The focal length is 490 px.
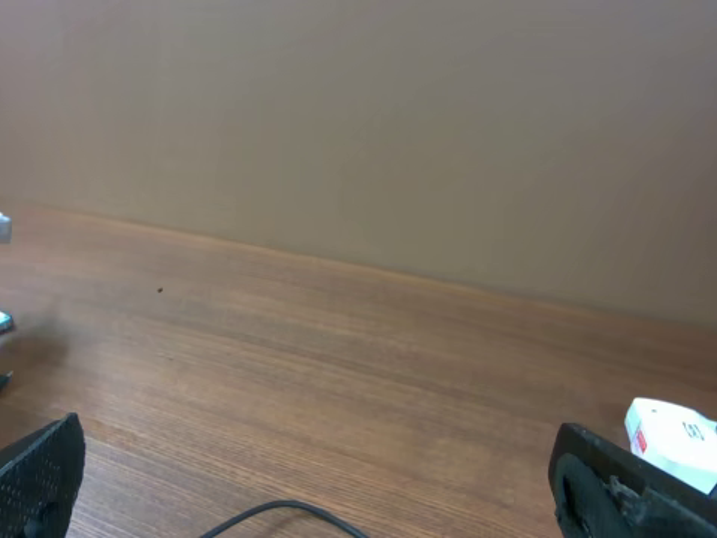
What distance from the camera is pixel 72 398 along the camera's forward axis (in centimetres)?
36.4

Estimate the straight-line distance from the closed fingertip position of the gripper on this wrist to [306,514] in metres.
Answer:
0.235

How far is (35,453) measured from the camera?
75mm

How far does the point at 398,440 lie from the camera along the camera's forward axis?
1.199 ft

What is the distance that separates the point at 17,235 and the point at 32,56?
257 millimetres

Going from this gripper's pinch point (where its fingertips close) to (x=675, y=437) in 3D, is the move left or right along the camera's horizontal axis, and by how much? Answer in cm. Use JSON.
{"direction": "right", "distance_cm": 20.6}

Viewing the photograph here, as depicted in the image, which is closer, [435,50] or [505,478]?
[505,478]

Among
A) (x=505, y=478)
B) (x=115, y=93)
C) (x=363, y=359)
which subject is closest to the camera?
(x=505, y=478)

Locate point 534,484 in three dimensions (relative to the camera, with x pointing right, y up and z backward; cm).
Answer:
(11.9, -14.7, -34.1)

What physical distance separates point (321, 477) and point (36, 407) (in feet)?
0.740

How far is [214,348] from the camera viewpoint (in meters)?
0.444

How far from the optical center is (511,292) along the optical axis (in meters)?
0.620

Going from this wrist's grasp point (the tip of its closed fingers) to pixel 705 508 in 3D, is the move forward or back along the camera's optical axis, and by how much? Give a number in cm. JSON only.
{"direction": "back", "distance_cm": 2.8}

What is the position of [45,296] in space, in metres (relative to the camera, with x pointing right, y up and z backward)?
(-0.343, -0.030, -0.500)

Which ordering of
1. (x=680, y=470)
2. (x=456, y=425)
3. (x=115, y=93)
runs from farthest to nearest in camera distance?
(x=115, y=93)
(x=456, y=425)
(x=680, y=470)

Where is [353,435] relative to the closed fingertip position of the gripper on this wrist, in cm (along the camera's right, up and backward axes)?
(0.4, -9.0, -26.9)

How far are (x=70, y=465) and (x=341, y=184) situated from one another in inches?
21.80

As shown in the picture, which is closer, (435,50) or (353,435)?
(353,435)

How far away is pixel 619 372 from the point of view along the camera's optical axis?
479 millimetres

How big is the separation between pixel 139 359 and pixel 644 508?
1.380 ft

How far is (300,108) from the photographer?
23.35 inches

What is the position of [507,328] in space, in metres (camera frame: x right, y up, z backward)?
(0.158, -0.063, -0.536)

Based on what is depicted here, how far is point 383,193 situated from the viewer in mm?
612

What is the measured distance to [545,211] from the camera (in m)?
0.577

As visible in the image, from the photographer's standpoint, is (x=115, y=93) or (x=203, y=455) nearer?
(x=203, y=455)

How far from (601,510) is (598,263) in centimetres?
55.9

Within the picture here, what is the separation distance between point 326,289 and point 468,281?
18.6cm
